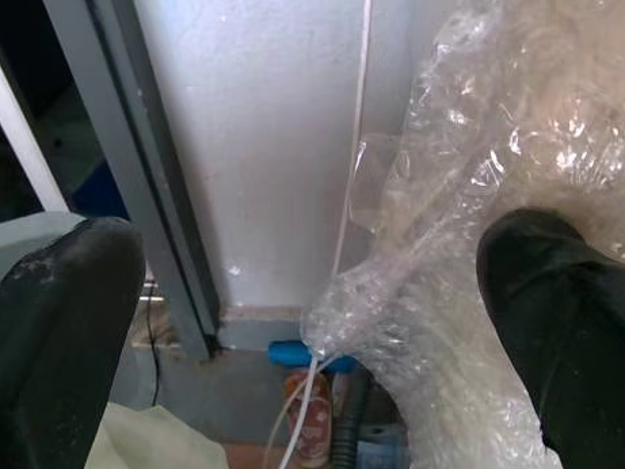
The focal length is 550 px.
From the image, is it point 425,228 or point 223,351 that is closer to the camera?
point 425,228

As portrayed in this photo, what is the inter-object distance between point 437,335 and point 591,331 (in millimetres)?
66

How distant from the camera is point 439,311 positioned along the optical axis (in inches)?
5.02

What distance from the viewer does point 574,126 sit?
0.10m

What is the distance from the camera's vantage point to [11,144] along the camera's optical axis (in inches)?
33.78

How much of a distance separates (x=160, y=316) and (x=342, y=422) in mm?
400

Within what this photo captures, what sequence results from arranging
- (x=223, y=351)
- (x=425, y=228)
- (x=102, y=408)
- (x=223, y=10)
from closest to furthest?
(x=102, y=408), (x=425, y=228), (x=223, y=10), (x=223, y=351)

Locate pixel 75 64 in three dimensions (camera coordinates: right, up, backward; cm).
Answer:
(-28.7, 20.6, -63.9)

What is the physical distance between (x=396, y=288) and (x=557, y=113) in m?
0.06

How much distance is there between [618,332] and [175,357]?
1.03m

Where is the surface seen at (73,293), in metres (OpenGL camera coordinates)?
(-0.031, -0.008, -0.070)

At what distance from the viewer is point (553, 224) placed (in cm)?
8.8

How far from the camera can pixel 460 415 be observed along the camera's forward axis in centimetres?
15.2

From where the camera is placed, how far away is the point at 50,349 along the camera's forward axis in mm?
63

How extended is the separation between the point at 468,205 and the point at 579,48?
3.5 cm

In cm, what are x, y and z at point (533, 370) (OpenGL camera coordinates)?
(3.4, -2.1, -8.8)

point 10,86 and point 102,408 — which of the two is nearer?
point 102,408

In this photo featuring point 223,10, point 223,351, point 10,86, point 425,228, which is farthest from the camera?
point 223,351

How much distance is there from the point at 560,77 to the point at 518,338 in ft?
0.15

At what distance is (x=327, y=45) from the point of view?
0.66 meters

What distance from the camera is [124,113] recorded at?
693 millimetres

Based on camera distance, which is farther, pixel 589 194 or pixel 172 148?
pixel 172 148

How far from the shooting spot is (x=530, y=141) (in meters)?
0.10
